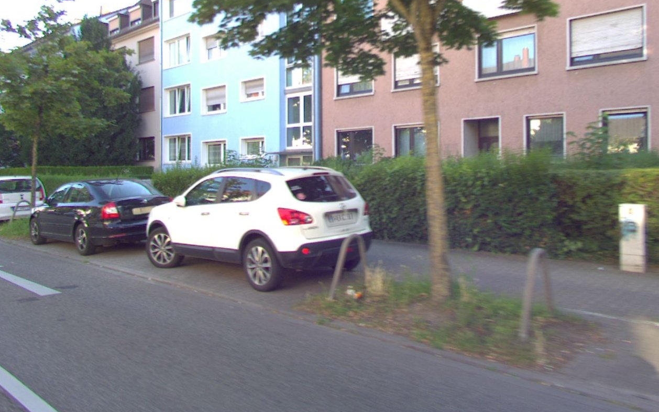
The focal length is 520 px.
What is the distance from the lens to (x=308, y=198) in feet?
22.5

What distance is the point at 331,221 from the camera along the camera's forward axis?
22.2 feet

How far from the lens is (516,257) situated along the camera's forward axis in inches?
354

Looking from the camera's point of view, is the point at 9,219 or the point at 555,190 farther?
the point at 9,219

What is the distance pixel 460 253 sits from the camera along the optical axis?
9483mm

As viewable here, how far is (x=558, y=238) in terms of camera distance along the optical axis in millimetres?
8600

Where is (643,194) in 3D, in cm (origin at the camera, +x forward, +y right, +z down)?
(796, 485, -17)

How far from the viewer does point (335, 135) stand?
855 inches

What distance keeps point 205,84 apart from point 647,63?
2094cm

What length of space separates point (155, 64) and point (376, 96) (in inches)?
685

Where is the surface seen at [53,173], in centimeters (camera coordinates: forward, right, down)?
(2738, -1426, -168)

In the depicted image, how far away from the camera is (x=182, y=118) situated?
30.0m

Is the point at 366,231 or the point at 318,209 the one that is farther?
the point at 366,231

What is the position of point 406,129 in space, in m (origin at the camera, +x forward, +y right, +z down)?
(19.34, 2.88, -2.80)

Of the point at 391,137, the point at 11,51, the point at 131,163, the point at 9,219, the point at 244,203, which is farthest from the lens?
the point at 131,163

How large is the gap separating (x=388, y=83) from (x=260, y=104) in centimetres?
750

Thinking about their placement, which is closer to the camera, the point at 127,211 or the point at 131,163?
the point at 127,211

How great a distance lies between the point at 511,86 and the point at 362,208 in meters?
11.2

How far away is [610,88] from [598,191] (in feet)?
26.2

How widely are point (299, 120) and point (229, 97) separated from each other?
464 centimetres

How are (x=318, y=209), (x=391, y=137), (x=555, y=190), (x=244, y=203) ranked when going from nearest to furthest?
(x=318, y=209)
(x=244, y=203)
(x=555, y=190)
(x=391, y=137)

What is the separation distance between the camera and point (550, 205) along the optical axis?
827 cm

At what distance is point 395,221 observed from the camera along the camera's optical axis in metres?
10.4
